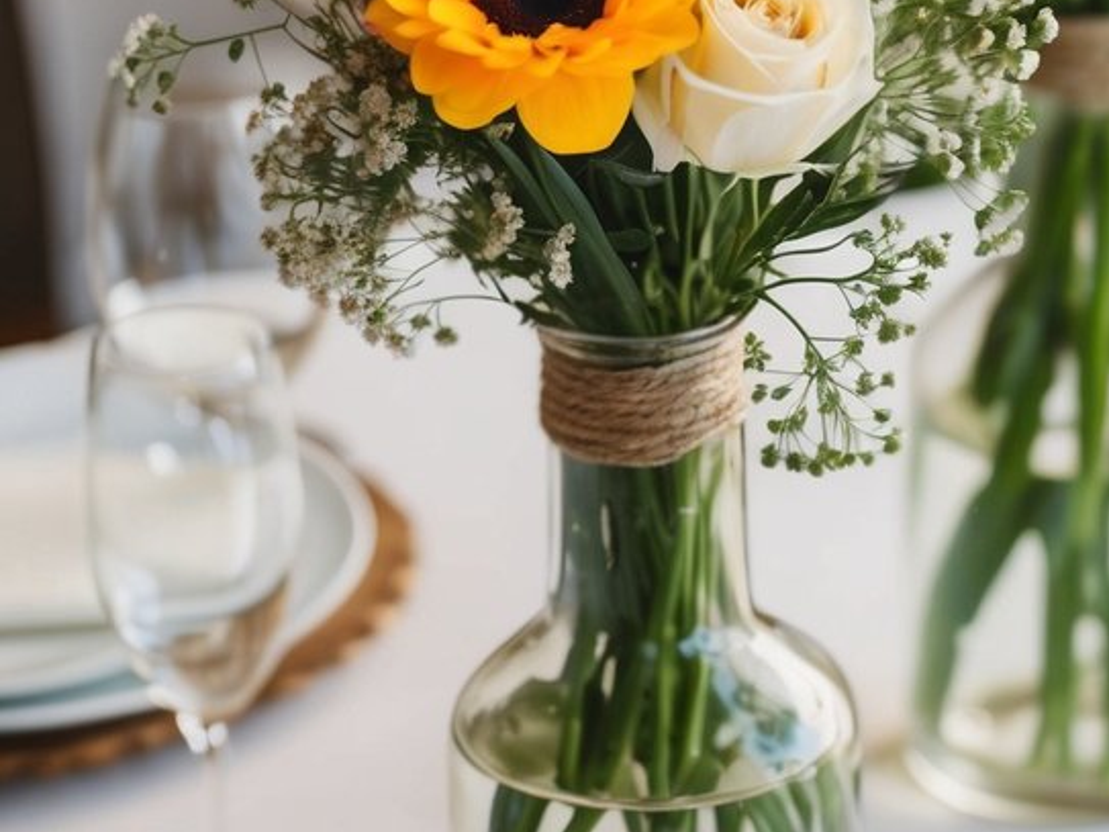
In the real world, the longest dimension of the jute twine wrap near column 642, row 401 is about 0.048 meters.
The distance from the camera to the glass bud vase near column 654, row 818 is 1.071 meters.
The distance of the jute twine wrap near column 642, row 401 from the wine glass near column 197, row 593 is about 0.181 meters.
